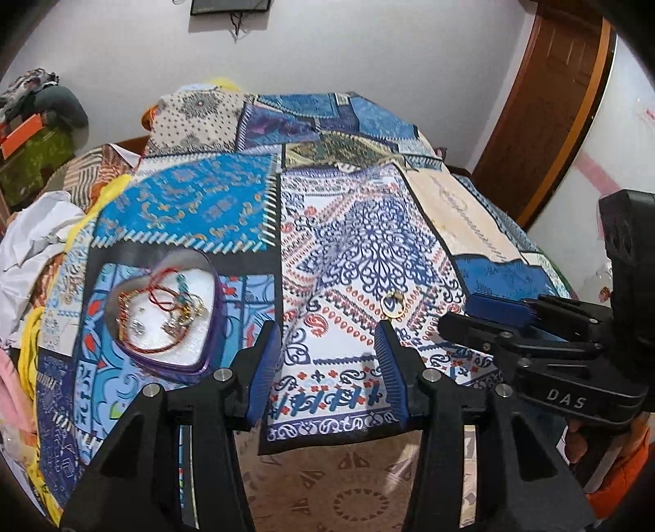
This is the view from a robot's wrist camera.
What is the distance between the camera and the surface at 503,131? No need to be exact. Reply in plain English.
Answer:
The camera is 147 cm from the surface at 503,131.
How far is the surface at 178,119 from the surface at 455,122? No need to be exact. Reply in plain English.
Answer:
I get 194 cm.
The surface at 455,122 closer than 64 cm to the lens?
Answer:
No
Next, the distance between the surface at 408,82 and the surface at 224,380. No need to be exact. Reply in plain English.
Answer:
Straight line: 179 cm.
camera to the surface at 408,82 distance pls
No need to be exact. Reply in plain English.
Answer:
126 cm or so.
